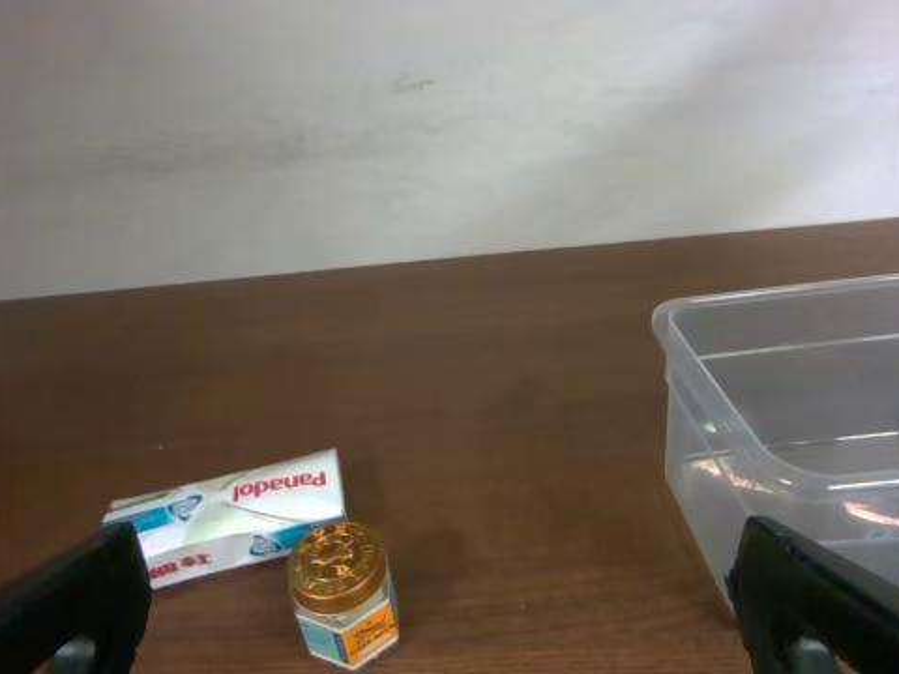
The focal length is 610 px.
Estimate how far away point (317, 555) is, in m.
0.24
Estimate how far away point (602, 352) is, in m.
0.45
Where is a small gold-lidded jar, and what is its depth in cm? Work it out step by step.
Location: (341, 586)
Edges: (294, 607), (393, 586)
Size in pixels = √((393 - 294)² + (607 - 586)²) = 101 px
True size ≈ 4.0 cm
Depth = focal length · true size / size in pixels = 610 · 4.0 / 101 = 24.2 cm
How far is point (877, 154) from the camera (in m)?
0.58
